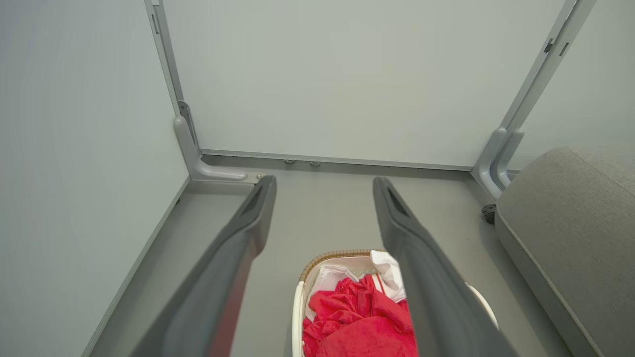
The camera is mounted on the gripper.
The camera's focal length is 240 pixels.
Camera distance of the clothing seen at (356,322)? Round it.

Roughly 0.35 m

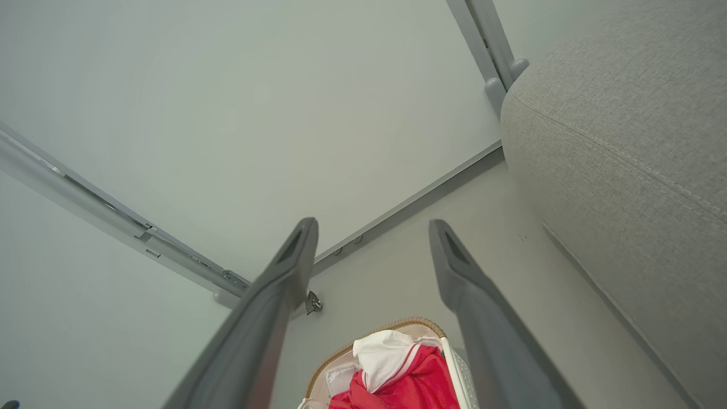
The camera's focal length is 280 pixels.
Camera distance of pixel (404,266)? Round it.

Roughly 0.76 m

